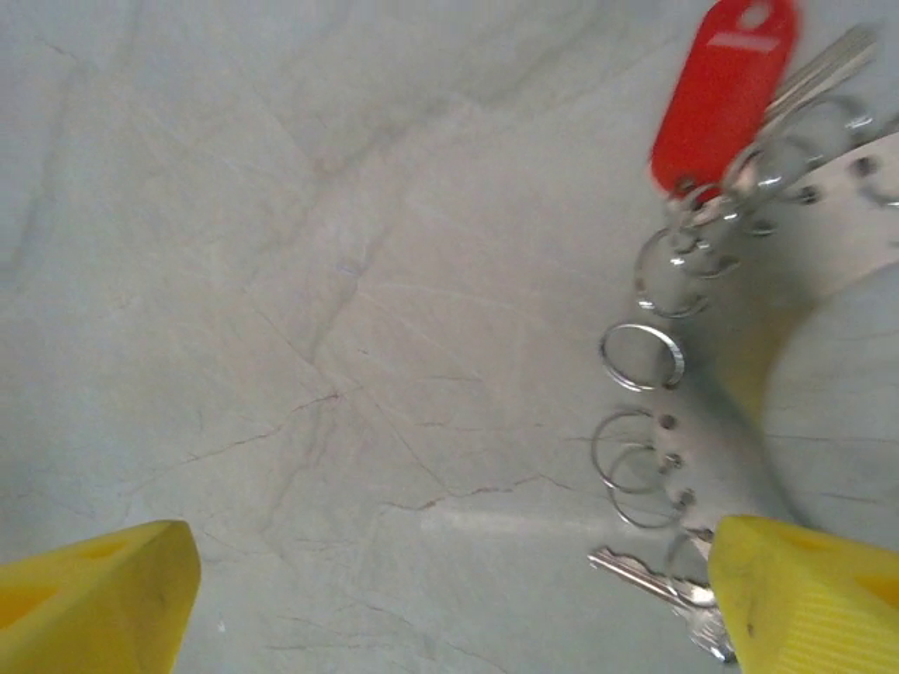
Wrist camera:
### To slide the plain silver key at (660, 579) to the horizontal centre of the photo, which way should it move, right or left?
left

### If the robot's rightward approach in the camera view was meant to end in line with the plain silver key at (660, 579), which error did it make, overshot or stopped short?
stopped short

### If the short metal shaft at (818, 75) were slid left in the camera's view with the gripper held still, would the two get closer?
yes

